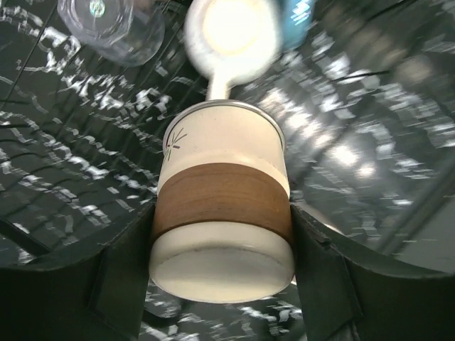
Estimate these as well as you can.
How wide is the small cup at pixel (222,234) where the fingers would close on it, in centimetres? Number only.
6.0
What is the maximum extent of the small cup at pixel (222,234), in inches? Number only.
4.2
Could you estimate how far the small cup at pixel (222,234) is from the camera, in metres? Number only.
0.102
